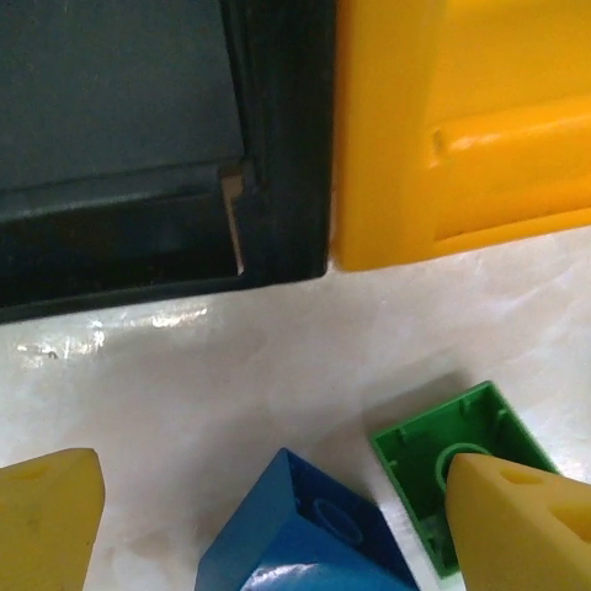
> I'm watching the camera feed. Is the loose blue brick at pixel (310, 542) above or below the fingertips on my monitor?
below
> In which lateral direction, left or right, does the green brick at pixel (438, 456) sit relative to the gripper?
right
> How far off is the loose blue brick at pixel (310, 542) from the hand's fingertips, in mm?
15
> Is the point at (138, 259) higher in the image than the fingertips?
yes
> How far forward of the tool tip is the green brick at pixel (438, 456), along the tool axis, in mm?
13
